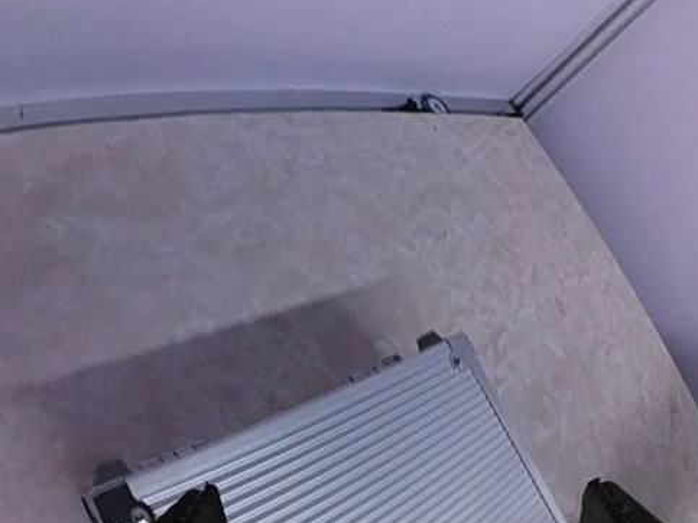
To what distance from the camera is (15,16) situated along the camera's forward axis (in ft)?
0.720

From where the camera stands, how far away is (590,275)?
516 mm

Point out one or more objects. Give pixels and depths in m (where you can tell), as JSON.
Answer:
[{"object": "lid", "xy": [364, 480], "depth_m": 0.201}, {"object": "cable fitting", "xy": [427, 103]}]

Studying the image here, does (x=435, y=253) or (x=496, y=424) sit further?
(x=435, y=253)

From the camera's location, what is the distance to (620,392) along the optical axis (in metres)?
0.436

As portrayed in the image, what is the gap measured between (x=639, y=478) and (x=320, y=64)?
0.470 metres

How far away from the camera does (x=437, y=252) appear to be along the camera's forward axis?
1.315ft

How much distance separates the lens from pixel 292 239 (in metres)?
0.333

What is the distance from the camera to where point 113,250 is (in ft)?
0.864

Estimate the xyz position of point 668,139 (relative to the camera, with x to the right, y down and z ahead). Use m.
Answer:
(0.407, -0.159, 0.554)

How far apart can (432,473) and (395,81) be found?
15.68 inches

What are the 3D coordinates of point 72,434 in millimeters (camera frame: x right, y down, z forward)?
(-130, 79, 205)

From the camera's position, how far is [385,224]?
38.7 centimetres

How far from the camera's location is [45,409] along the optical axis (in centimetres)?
20.4

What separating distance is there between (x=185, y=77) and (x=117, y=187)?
110 mm

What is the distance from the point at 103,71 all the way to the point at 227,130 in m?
0.100

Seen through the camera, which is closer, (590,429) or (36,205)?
(36,205)

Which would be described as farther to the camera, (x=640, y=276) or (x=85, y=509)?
(x=640, y=276)
